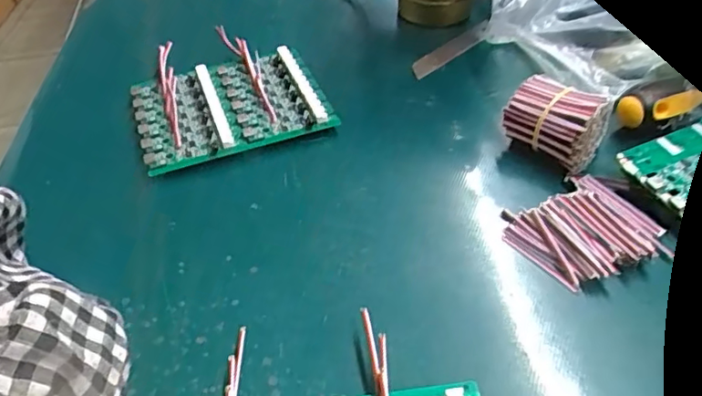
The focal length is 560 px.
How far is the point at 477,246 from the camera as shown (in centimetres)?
29.6

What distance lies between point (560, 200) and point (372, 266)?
109mm

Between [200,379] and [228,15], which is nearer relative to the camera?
[200,379]

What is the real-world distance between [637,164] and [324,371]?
8.15 inches

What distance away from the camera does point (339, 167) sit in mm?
352

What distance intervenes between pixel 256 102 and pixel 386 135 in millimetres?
94

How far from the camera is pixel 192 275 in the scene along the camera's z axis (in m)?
0.297

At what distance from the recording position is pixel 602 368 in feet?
0.801

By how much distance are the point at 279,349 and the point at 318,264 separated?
0.178 ft

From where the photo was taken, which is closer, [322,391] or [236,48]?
[322,391]

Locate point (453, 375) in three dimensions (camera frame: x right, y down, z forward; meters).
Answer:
(0.046, 0.079, 0.246)

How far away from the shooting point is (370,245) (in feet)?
1.012

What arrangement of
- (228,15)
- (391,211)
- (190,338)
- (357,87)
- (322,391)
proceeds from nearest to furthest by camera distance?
1. (322,391)
2. (190,338)
3. (391,211)
4. (357,87)
5. (228,15)

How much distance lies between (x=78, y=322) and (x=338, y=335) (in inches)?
4.49

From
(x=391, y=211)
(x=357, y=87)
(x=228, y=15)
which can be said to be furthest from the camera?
(x=228, y=15)

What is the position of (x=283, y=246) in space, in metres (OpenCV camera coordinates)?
(-0.038, 0.027, 0.309)

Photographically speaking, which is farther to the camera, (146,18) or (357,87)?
(146,18)

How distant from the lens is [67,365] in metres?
0.195

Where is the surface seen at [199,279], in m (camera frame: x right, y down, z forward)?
(-0.080, 0.043, 0.294)

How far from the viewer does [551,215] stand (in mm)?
297

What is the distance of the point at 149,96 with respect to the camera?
39.5 cm

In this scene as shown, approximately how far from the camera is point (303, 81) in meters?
0.396

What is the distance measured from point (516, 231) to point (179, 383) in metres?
0.186
